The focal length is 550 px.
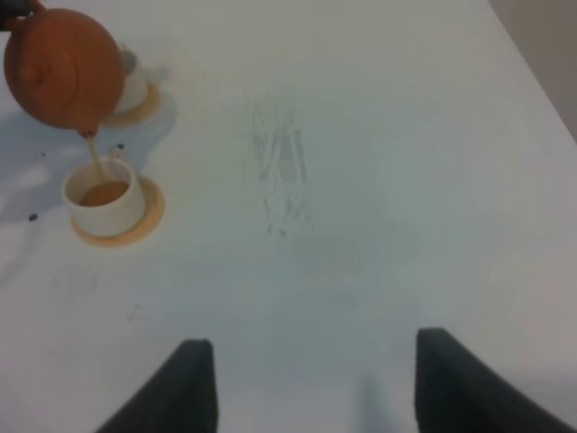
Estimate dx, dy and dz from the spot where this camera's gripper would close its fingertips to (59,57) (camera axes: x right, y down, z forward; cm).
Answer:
(-14.1, -12.6, 21.2)

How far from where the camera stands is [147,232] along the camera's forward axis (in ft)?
1.46

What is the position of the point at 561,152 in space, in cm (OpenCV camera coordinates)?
(24.0, -5.8, 49.2)

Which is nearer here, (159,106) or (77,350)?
(77,350)

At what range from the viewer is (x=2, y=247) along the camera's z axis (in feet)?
1.44

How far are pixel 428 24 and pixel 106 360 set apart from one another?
1.578 ft

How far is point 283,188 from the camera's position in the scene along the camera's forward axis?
47.2cm

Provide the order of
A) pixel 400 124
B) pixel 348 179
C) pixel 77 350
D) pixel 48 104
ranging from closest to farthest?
1. pixel 48 104
2. pixel 77 350
3. pixel 348 179
4. pixel 400 124

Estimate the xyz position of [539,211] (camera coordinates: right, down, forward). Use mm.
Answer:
(203, -5, 451)

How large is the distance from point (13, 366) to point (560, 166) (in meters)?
0.46

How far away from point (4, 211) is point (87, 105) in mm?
174

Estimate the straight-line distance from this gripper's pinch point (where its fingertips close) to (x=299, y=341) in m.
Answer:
0.27

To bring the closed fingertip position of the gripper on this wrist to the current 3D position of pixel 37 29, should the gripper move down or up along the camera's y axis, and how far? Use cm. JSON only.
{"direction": "up", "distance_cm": 14.3}

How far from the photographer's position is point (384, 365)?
372 mm

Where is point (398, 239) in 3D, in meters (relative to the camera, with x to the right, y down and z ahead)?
(0.085, 0.017, 0.436)

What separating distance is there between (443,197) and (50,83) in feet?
1.01

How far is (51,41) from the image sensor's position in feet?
1.09

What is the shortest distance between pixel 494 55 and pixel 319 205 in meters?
0.27

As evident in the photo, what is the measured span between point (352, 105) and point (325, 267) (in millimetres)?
190

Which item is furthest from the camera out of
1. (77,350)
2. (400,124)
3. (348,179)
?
(400,124)

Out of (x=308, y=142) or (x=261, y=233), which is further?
(x=308, y=142)

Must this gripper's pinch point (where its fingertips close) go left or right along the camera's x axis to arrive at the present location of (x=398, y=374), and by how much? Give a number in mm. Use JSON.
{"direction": "right", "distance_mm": 70}

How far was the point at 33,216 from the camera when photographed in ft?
1.50

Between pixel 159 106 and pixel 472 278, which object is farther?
pixel 159 106

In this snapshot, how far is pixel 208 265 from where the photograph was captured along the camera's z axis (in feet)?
1.40

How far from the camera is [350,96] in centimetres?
54.5

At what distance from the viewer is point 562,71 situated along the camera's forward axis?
539 mm
